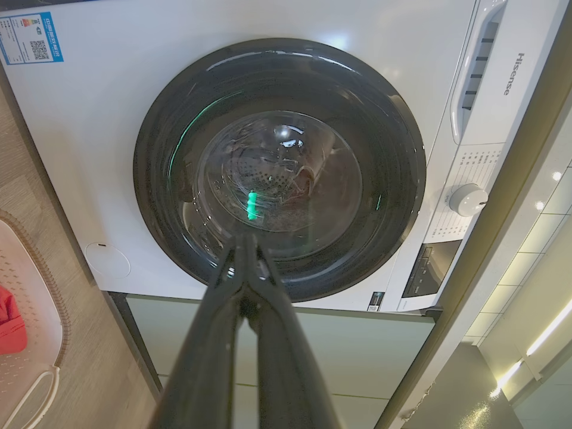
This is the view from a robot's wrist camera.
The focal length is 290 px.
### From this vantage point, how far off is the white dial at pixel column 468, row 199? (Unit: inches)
Somewhere near 18.4 in.

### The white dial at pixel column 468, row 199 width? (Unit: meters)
Maybe 0.056 m.

